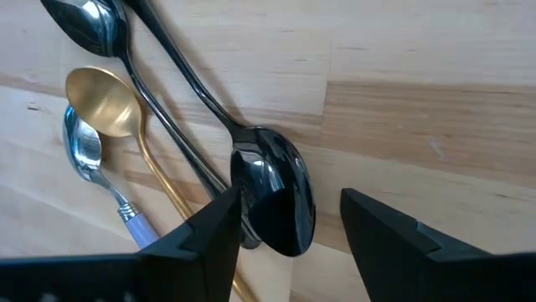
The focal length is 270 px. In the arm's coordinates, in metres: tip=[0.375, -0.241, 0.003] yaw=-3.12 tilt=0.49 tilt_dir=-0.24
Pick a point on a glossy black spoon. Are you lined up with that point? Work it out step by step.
Glossy black spoon: pixel (269, 171)
Spot straight below the gripper: (299, 196)
Gap right in the picture ~ -0.010 m
Gap up in the picture ~ 0.011 m
Picture right, in the arm's axes = (cos(yaw), sin(yaw)) = (cos(-3.12), sin(-3.12)) = (-1.000, -0.022)
Picture up, in the arm's axes = (-sin(yaw), cos(yaw)) = (0.022, -1.000)
Move = gap right * picture right + gap up * picture up = -0.010 * (-1.000, -0.022) + 0.011 * (0.022, -1.000) = (0.010, -0.011) m
New position = tip + move = (0.375, -0.241) + (0.010, -0.011) = (0.385, -0.252) m
Length of the move = sqrt(0.010**2 + (-0.011)**2) = 0.015 m
Lined up (within 0.02 m)? 0.015 < 0.02, so yes
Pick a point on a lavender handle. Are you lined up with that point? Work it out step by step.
Lavender handle: pixel (144, 234)
Spot straight below the gripper: (299, 196)
Gap right in the picture ~ -0.093 m
Gap up in the picture ~ -0.040 m
Picture right, in the arm's axes = (cos(yaw), sin(yaw)) = (cos(-3.12), sin(-3.12)) = (-1.000, -0.022)
Picture up, in the arm's axes = (-sin(yaw), cos(yaw)) = (0.022, -1.000)
Move = gap right * picture right + gap up * picture up = -0.093 * (-1.000, -0.022) + (-0.040) * (0.022, -1.000) = (0.092, 0.042) m
New position = tip + move = (0.375, -0.241) + (0.092, 0.042) = (0.467, -0.199) m
Length of the move = sqrt(0.092**2 + 0.042**2) = 0.101 m
Lined up (within 0.02 m)? 0.101 >= 0.02, so no
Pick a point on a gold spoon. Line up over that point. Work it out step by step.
Gold spoon: pixel (103, 100)
Spot straight below the gripper: (299, 196)
Gap right in the picture ~ -0.100 m
Gap up in the picture ~ 0.036 m
Picture right, in the arm's axes = (cos(yaw), sin(yaw)) = (cos(-3.12), sin(-3.12)) = (-1.000, -0.022)
Picture up, in the arm's axes = (-sin(yaw), cos(yaw)) = (0.022, -1.000)
Move = gap right * picture right + gap up * picture up = -0.100 * (-1.000, -0.022) + 0.036 * (0.022, -1.000) = (0.101, -0.034) m
New position = tip + move = (0.375, -0.241) + (0.101, -0.034) = (0.476, -0.275) m
Length of the move = sqrt(0.101**2 + (-0.034)**2) = 0.107 m
Lined up to begin with (within 0.02 m)? 0.107 >= 0.02, so no
